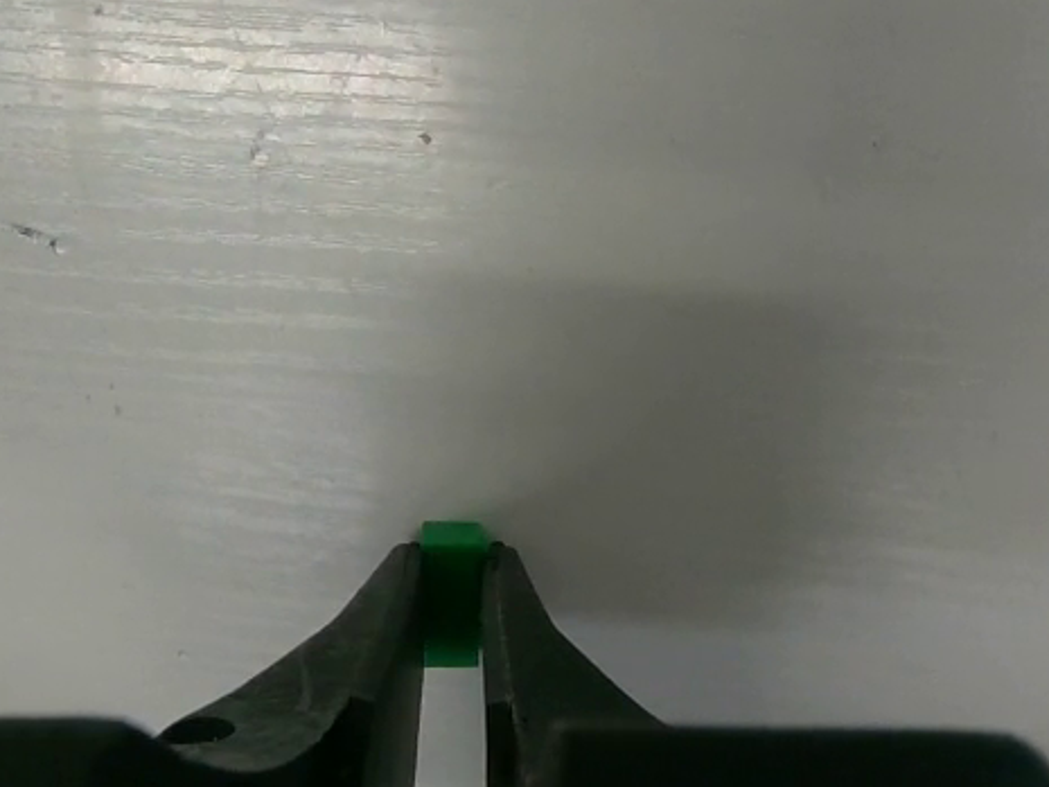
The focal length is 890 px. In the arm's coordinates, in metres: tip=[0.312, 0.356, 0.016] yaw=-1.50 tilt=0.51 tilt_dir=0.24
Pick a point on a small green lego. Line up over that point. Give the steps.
Small green lego: at (452, 589)
Spot straight below the gripper: (454, 569)
Gap right in the image ≈ 0.001 m
Gap up in the image ≈ 0.000 m
Image right, in the arm's axes = (cos(yaw), sin(yaw)) = (cos(-1.50), sin(-1.50)) = (0.071, -0.997)
Image up, in the arm's axes = (-sin(yaw), cos(yaw)) = (0.997, 0.071)
Move = gap right * image right + gap up * image up = 0.001 * (0.071, -0.997) + 0.000 * (0.997, 0.071) = (0.000, -0.001) m
Goal = tip + move = (0.312, 0.356) + (0.000, -0.001) = (0.312, 0.355) m
Length of the move = sqrt(0.000^2 + (-0.001)^2) = 0.001 m
Lined up already (within 0.02 m)? 0.001 < 0.02, so yes
